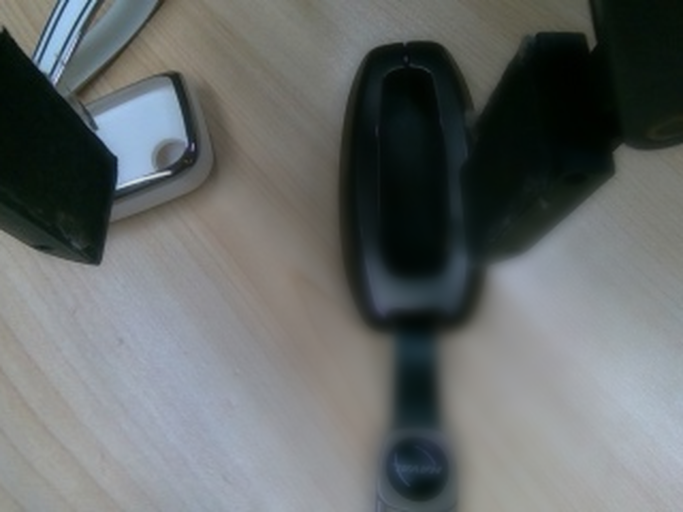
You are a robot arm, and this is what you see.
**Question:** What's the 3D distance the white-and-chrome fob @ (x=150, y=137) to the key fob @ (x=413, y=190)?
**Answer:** Between the white-and-chrome fob @ (x=150, y=137) and the key fob @ (x=413, y=190), the distance is 3.4 inches.

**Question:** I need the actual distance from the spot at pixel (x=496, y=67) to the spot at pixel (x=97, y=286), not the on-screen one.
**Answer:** The vector from the spot at pixel (x=496, y=67) to the spot at pixel (x=97, y=286) has a length of 5.8 inches.

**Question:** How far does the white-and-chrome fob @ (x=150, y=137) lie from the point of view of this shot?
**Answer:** In this image, the depth of the white-and-chrome fob @ (x=150, y=137) is roughly 5.8 inches.

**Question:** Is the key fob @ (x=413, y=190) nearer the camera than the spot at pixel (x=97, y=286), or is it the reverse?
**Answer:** Of the key fob @ (x=413, y=190) and the spot at pixel (x=97, y=286), the lower depth value goes to the key fob @ (x=413, y=190).

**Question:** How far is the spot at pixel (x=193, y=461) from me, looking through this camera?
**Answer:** The image puts the spot at pixel (x=193, y=461) at a depth of 5.2 inches.

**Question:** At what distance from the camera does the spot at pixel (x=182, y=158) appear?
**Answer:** The spot at pixel (x=182, y=158) lies at roughly 5.5 inches from the camera.

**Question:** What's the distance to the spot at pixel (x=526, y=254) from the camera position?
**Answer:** The spot at pixel (x=526, y=254) has a depth from the camera of 5.3 inches.

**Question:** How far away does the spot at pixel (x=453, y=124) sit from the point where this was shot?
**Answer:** Judging by eye, the spot at pixel (x=453, y=124) is 5.1 inches from the camera.

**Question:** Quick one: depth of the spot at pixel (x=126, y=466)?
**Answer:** The distance between the lens and the spot at pixel (x=126, y=466) is 5.3 inches.

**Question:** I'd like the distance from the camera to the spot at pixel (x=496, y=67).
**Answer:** The range from the camera to the spot at pixel (x=496, y=67) is 5.9 inches.

